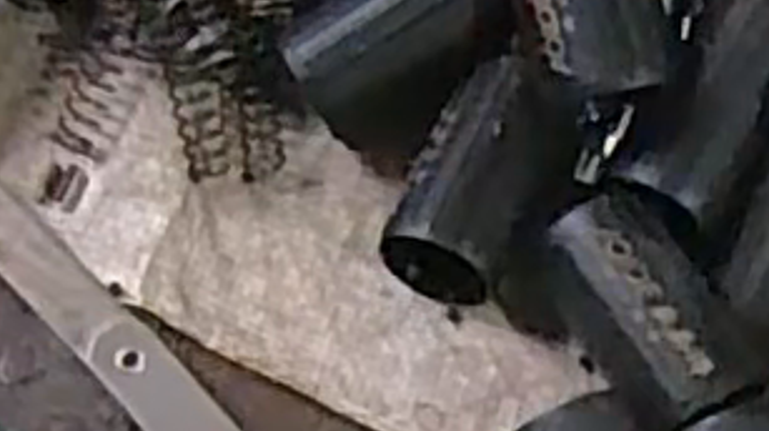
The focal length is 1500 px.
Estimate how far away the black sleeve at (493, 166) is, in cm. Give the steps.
Endpoints: (555, 79), (413, 291)
Physical size ≈ 6.8 cm
Size in the image = sqrt((555 - 413)^2 + (291 - 79)^2) = 255 px
Depth = focal length * physical size / size in the image = 1500 * 6.8 / 255 = 40.0 cm
